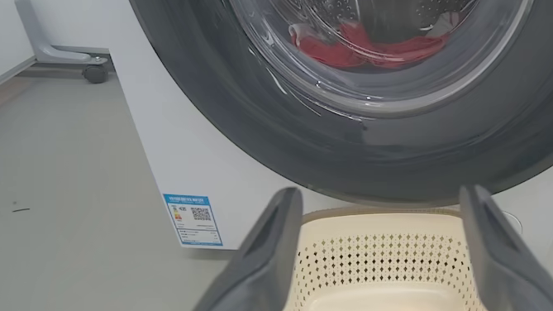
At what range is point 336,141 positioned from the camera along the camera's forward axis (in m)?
0.438

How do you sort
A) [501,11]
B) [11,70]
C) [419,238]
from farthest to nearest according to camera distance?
[11,70], [419,238], [501,11]

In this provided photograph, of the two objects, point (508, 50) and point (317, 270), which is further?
point (317, 270)

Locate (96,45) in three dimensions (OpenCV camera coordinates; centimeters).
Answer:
(-42.6, -26.6, 109.9)

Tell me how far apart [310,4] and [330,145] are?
0.155m

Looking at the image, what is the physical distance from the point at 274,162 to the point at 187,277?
25.5 cm

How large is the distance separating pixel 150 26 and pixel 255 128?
0.140 metres

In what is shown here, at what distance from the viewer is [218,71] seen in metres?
0.441

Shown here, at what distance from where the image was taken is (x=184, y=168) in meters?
0.549

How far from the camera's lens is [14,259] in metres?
0.623

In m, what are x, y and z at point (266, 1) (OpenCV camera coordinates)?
(-0.009, -0.162, 0.440)

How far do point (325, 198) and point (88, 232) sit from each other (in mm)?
364

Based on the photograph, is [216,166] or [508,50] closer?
[508,50]

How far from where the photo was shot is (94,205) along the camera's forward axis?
0.710m

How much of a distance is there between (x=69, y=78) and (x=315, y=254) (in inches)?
32.07

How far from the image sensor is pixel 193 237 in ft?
2.043

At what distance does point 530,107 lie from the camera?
14.26 inches

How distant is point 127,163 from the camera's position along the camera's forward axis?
0.803 meters

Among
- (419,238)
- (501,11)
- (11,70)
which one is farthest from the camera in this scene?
(11,70)

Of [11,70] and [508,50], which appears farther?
[11,70]

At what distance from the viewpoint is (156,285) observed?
0.586m

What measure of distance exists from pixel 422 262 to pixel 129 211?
45.7 cm

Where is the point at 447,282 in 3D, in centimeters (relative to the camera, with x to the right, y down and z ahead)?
(21.9, 16.7, 49.3)
